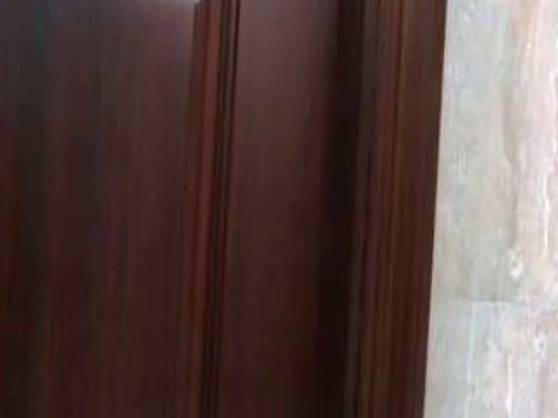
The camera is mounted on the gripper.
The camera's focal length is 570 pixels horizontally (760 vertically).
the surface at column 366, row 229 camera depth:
0.54 m
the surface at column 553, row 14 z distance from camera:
0.58 m
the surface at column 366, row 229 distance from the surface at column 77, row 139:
0.30 m
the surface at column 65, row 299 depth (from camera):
0.58 m
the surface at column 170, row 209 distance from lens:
0.60 m
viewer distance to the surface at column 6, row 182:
0.57 m
